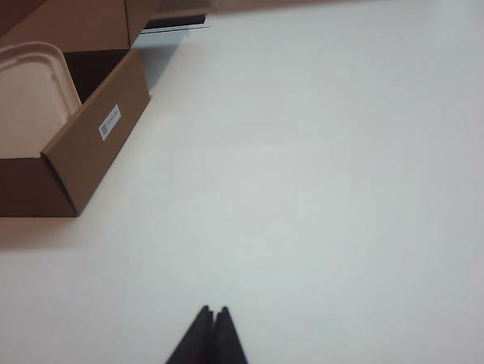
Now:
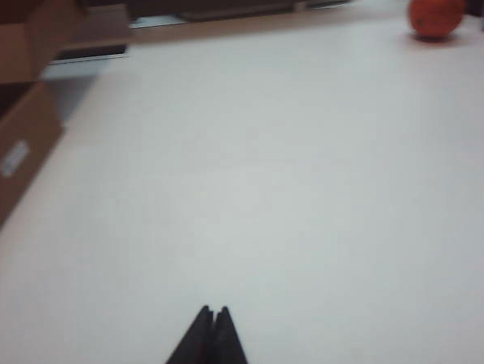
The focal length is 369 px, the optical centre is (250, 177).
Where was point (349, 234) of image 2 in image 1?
[446, 215]
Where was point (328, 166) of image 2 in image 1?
[421, 143]
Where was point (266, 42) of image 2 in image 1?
[349, 10]
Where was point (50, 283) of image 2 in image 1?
[146, 238]
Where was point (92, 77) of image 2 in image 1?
[175, 47]
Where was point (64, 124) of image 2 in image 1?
[151, 92]
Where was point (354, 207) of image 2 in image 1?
[451, 187]
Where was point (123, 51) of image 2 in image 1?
[203, 21]
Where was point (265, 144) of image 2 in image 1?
[350, 117]
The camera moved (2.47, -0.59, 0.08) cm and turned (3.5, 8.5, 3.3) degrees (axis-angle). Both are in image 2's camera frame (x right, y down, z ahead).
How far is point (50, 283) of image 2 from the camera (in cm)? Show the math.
In image 1: (146, 238)
Lens distortion: small
Without the rotation = (146, 238) rotated by (-3.5, -8.5, -3.3) degrees = (87, 273)
Disparity in x = 87 - 50 = 37 px
Pixels from centre = 87 - 250 = -163 px
Depth = (focal length * move right - pixels from centre * move ahead) / disparity = (369 * 2.47 - (-163) * 0.08) / 37 = (911.43 - (-13.04)) / 37 = 924.47 / 37 = 25.0 cm
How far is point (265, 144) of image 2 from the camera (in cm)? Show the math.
In image 1: (350, 117)
Lens distortion: small
Without the rotation = (350, 117) rotated by (-3.5, -8.5, -3.3) degrees = (290, 137)
Disparity in x = 290 - 265 = 25 px
Pixels from centre = 290 - 250 = 40 px
Depth = (focal length * move right - pixels from centre * move ahead) / disparity = (369 * 2.47 - 40 * 0.08) / 25 = (911.43 - 3.2) / 25 = 908.23 / 25 = 36.3 cm
